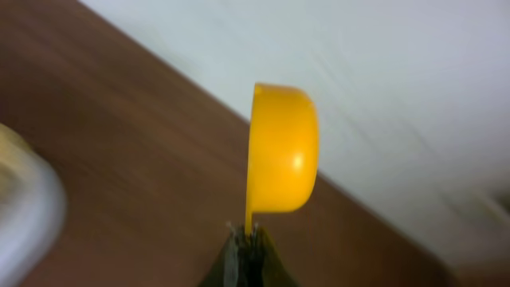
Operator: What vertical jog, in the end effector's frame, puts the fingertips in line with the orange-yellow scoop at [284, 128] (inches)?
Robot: up 1.4 inches
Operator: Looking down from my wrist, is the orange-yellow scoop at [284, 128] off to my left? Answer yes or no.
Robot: no
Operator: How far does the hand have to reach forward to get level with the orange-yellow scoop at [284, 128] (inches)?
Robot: 0.8 inches
